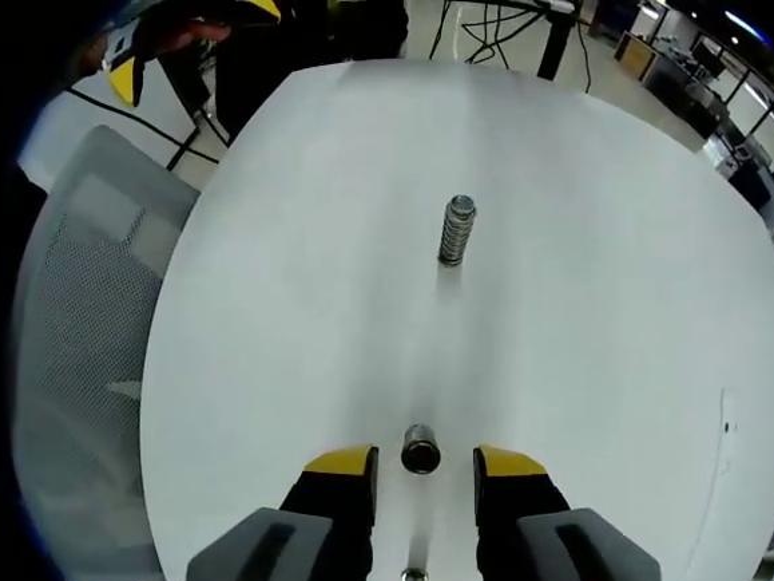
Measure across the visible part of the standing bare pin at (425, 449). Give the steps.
Real span ≈ 1.4 cm
Edges: (401, 449), (439, 449)
Span in the image = 439 - 401 = 38 px
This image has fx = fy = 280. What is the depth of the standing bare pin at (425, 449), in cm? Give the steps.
Distance = focal length · real span / span in the image = 280 · 1.4 / 38 = 10.3 cm
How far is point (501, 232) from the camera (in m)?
0.193
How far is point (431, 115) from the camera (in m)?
0.230
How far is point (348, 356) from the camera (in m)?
0.167
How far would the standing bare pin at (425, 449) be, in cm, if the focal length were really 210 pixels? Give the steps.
Distance = focal length · real span / span in the image = 210 · 1.4 / 38 = 7.7 cm
